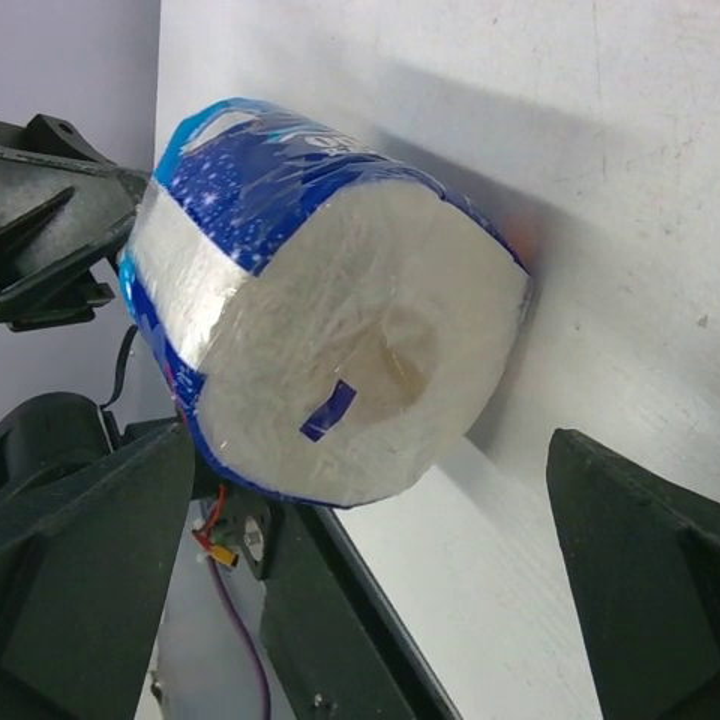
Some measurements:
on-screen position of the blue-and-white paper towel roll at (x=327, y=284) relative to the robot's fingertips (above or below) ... above
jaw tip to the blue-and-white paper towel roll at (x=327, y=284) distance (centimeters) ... 4.2
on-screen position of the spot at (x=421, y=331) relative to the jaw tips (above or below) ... above
